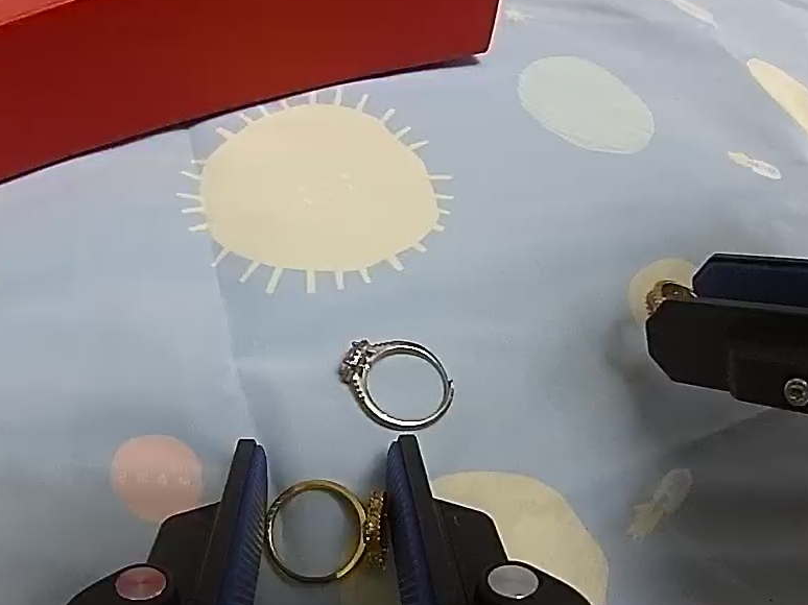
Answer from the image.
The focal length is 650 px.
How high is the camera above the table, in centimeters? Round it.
13 cm
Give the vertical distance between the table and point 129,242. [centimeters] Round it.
0 cm
